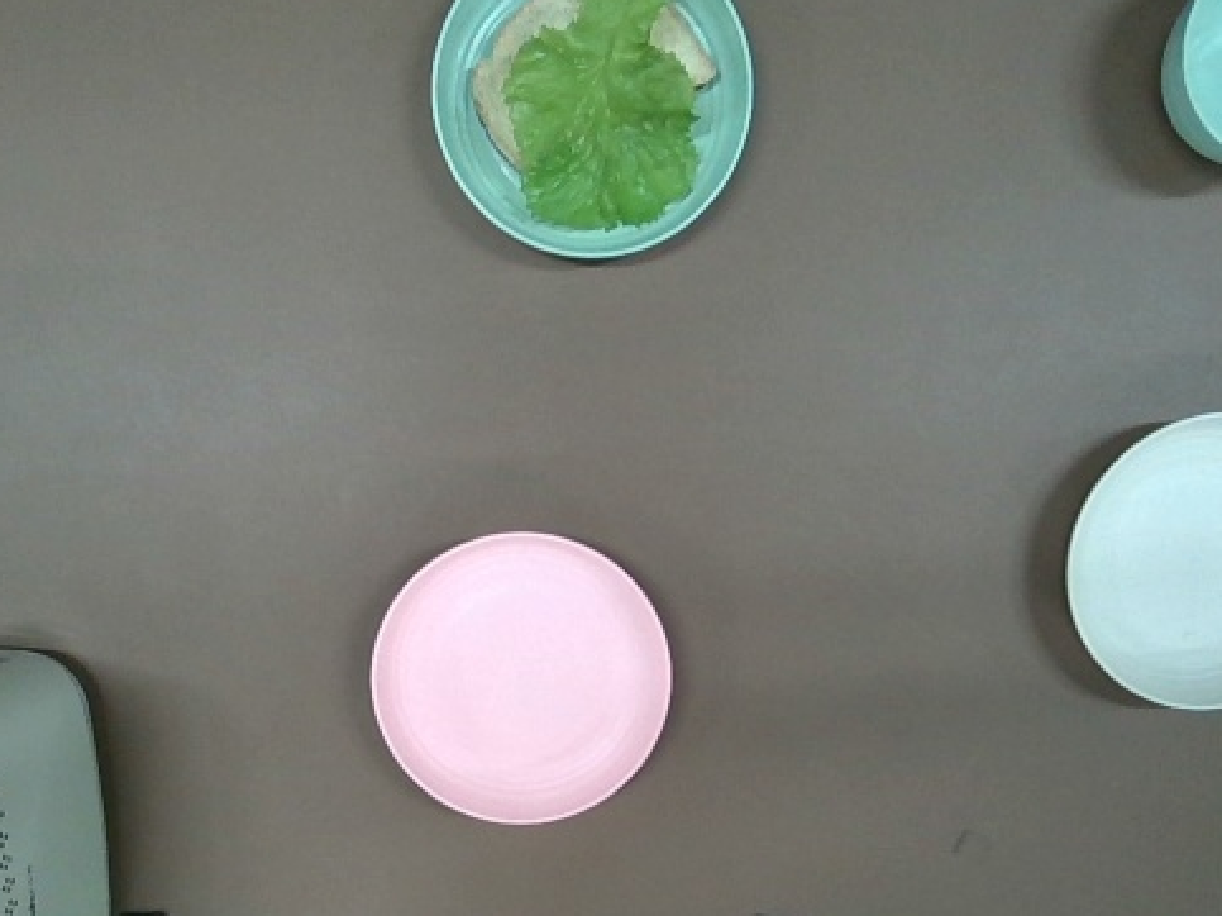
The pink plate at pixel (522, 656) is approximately 19.8 centimetres in width.
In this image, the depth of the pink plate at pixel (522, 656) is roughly 66.8 centimetres.
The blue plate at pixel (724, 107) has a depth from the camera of 60.4 centimetres.
